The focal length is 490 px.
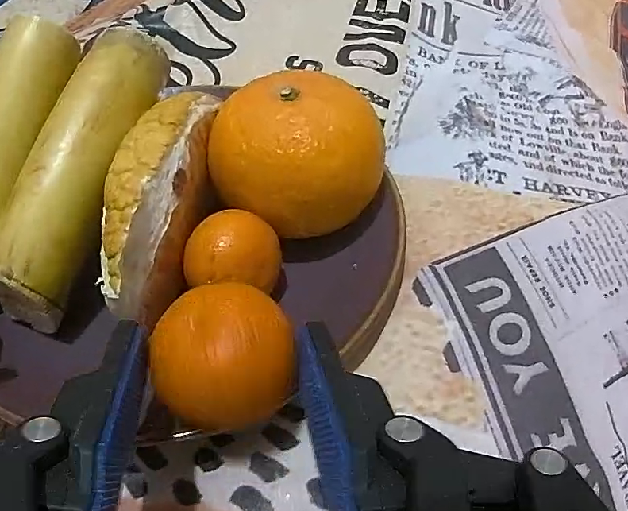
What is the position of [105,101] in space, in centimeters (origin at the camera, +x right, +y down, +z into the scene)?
(-7.0, -5.3, 15.2)

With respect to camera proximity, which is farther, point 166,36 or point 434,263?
point 166,36

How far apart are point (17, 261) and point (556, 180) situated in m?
0.23

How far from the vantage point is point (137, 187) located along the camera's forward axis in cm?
13.2

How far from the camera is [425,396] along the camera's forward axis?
14.8 cm

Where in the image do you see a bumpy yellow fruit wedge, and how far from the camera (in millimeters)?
(145,185), 132 millimeters

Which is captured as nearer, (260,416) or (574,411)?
(260,416)

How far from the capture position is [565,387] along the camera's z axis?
0.15m

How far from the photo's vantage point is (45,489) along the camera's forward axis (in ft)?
0.21

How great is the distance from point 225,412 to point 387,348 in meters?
0.07

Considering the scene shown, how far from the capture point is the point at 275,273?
162mm

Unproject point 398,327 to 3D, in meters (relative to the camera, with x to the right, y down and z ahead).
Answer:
(0.029, 0.024, 0.162)

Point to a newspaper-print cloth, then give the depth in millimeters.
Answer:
(590, 249), 183 millimeters

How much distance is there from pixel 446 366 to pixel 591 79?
25.3 cm

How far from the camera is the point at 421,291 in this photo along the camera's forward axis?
6.70 inches

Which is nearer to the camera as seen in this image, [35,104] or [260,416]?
[260,416]

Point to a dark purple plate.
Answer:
(344,265)

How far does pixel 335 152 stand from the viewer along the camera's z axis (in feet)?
0.53

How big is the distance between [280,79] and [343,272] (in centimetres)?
7.3

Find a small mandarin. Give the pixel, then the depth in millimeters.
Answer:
(233,249), 152 millimeters

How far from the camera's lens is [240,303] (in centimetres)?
11.5
